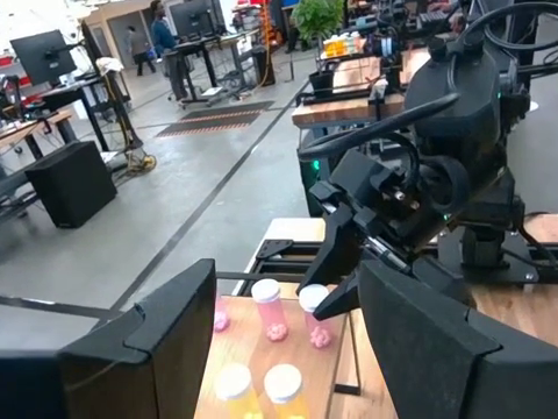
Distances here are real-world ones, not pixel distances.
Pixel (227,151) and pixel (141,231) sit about 1.31 metres from each other.
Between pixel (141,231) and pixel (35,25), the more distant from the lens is pixel (35,25).
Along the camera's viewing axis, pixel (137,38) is 5.66 metres out.
